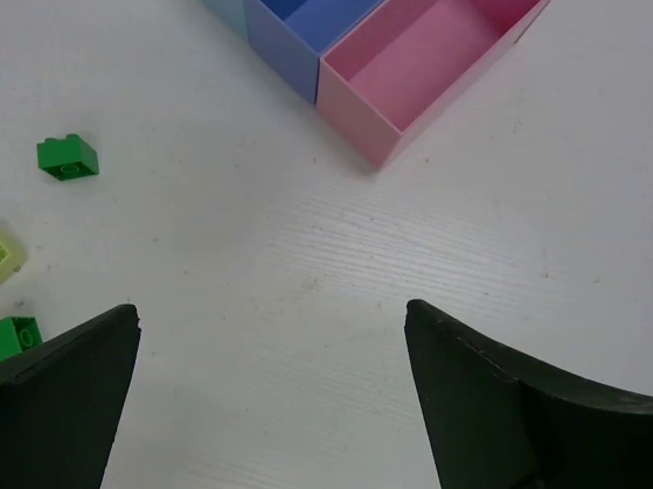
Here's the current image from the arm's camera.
The pink bin at pixel (418, 50) is the target. Which way does the dark green lego at pixel (68, 158) have to move in the image to reach it, right or left?
right
Is the dark green lego at pixel (68, 158) narrow enough to fit in a gripper that opens to 8 cm? Answer yes or no.
Yes.
Taking the dark green lego at pixel (68, 158) as reference, does the darker blue bin at pixel (301, 9) lie to the right or left of it in the picture?
right
Direction in the image for moving the dark green lego at pixel (68, 158) to the pink bin at pixel (418, 50)? Answer up or down.
up
Vertically in the frame, which direction is the darker blue bin at pixel (301, 9) from the dark green lego at pixel (68, 158): down or up?
up
